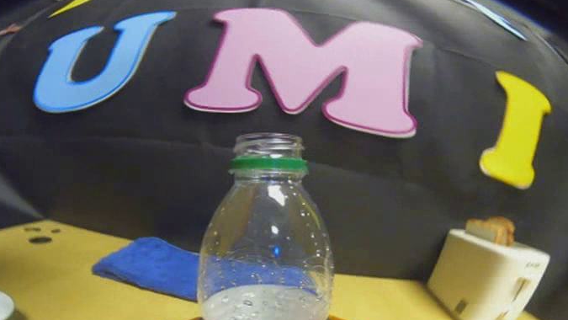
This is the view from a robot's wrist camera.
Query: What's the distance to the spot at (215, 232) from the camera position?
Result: Seen from the camera, the spot at (215, 232) lies at a depth of 4.3 inches.
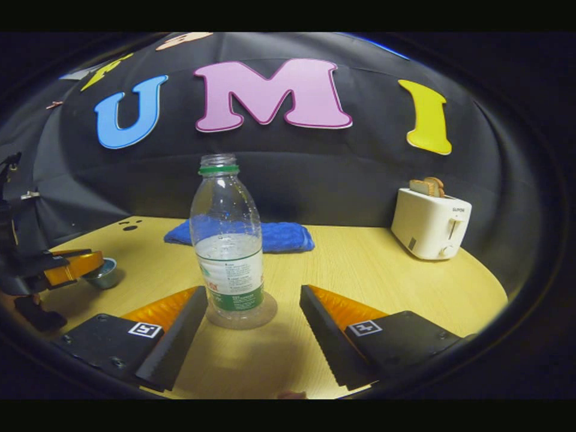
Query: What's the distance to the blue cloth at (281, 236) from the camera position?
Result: Seen from the camera, the blue cloth at (281, 236) lies at a depth of 17.5 inches.
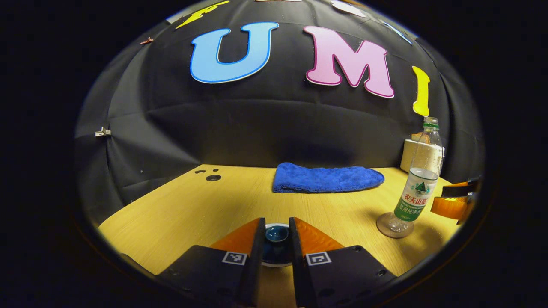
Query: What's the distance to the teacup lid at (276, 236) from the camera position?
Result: Seen from the camera, the teacup lid at (276, 236) lies at a depth of 4.6 inches.
